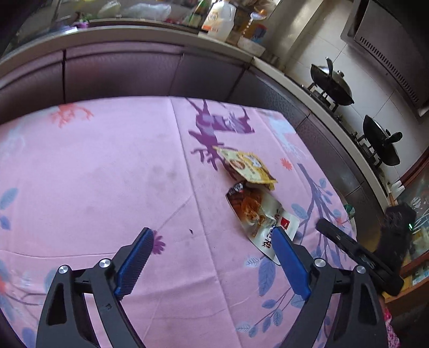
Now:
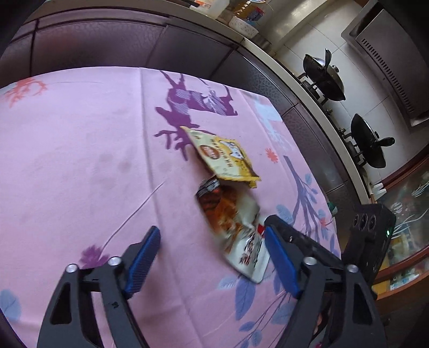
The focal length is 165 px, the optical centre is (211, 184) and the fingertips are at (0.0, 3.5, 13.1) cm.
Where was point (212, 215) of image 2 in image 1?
[239, 208]
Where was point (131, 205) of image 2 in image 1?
[178, 202]
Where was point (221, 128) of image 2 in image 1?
[242, 144]
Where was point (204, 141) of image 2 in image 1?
[231, 156]
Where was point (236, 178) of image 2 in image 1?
[259, 182]
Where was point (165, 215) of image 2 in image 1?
[204, 209]
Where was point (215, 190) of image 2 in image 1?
[241, 191]
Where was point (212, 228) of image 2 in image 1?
[239, 218]
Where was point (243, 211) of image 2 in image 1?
[267, 206]
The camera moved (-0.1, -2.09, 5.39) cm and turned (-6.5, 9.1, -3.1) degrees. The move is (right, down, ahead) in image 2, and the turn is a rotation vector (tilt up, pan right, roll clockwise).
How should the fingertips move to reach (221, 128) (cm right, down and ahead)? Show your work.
In image 1: (242, 144)
Lens distortion: small
With the camera's turn undone = (242, 144) rotated by (6.5, -9.1, 3.1) degrees = (219, 126)
Shift in x = 219 - 221 = -2 px, too small to triangulate
Estimated depth ≈ 23.7 cm
Right of the camera ≈ 1.4 cm
Down from the camera ≈ -8.5 cm
From the fingertips = (right, down, depth) - fingertips = (1.4, -8.5, 23.7) - (0.0, 3.5, 13.1) = (1.4, -12.0, 10.6) cm
Between the fingers? no
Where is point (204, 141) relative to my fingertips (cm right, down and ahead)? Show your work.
In image 1: (231, 156)
Lens distortion: small
With the camera's turn undone = (231, 156) rotated by (6.5, -9.1, 3.1) degrees = (207, 137)
Shift in y = 137 - 141 = -4 px, too small to triangulate
Estimated depth ≈ 17.3 cm
Right of the camera = (x - centre x) × depth / focal length = (204 - 211) × 17.3 / 165 = -0.7 cm
Down from the camera = (y - centre y) × depth / focal length = (141 - 184) × 17.3 / 165 = -4.5 cm
From the fingertips = (right, down, depth) - fingertips = (-0.7, -4.5, 17.3) - (0.0, 3.5, 13.1) = (-0.7, -8.0, 4.2) cm
Between the fingers? no
